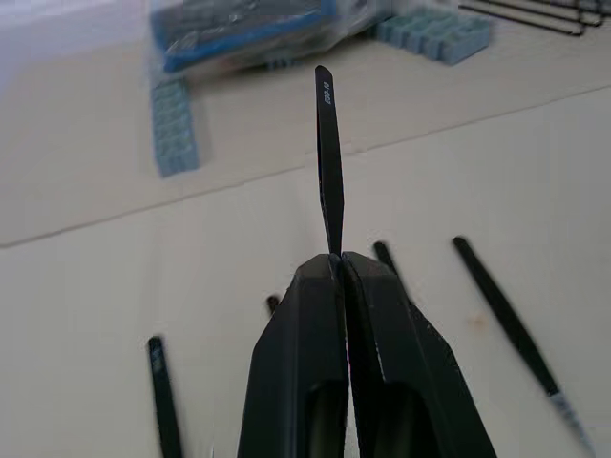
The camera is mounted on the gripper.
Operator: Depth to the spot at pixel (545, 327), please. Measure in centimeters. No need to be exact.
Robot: 18 cm
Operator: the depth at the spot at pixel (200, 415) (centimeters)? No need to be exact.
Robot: 18 cm
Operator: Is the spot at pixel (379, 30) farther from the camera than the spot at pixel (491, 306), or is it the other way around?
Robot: the spot at pixel (379, 30)
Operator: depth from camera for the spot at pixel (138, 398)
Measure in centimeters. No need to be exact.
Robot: 19 cm
